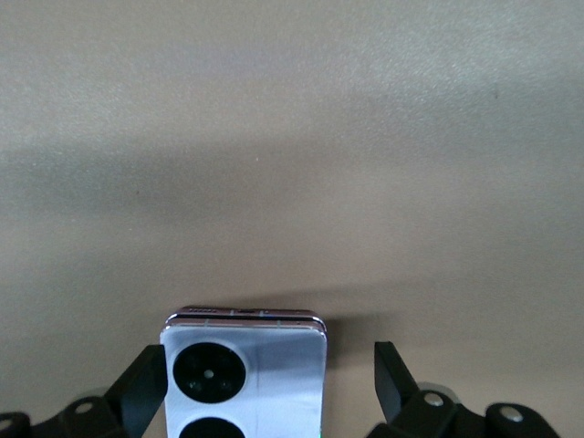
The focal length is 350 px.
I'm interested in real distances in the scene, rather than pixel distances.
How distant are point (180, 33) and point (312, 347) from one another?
137mm

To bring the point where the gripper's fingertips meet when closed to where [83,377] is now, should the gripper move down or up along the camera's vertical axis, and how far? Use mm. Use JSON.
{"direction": "down", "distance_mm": 19}

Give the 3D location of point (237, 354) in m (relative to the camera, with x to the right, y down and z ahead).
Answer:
(-0.024, 0.057, 0.150)

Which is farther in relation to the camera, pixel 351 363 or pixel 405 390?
pixel 351 363

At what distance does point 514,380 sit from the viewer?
178 millimetres

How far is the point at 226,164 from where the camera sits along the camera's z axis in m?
0.149

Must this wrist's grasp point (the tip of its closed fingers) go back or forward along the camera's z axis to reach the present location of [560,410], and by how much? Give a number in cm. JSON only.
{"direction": "forward", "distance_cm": 2.0}

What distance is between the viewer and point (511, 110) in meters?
0.144

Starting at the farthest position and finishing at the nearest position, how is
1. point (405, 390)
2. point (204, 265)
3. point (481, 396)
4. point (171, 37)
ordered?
point (481, 396) → point (204, 265) → point (171, 37) → point (405, 390)

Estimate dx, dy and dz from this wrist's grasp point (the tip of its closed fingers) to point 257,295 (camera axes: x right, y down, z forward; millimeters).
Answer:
(-6, -25, 1)

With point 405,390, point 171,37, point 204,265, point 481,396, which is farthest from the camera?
point 481,396

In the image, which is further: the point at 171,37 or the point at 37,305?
the point at 37,305

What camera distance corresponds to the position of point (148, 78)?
0.139m

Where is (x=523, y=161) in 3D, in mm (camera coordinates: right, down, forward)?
(98, -25, 149)

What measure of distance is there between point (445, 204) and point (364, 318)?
6.5 centimetres

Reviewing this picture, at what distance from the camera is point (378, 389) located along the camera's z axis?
14.3 centimetres

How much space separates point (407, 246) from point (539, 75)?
0.087 meters

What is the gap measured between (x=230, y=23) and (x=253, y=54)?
1.4cm

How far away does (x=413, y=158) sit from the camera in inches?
5.85

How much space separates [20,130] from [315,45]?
12.5 centimetres

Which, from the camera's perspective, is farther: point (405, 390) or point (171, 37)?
point (171, 37)

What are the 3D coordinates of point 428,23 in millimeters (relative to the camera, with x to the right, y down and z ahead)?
(52, -76, 135)

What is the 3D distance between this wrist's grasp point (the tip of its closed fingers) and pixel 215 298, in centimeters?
3.5

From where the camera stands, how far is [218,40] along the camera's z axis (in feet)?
0.447

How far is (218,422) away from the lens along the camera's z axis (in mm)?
157

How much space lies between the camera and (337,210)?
15.4 cm

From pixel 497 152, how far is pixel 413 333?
0.298 feet
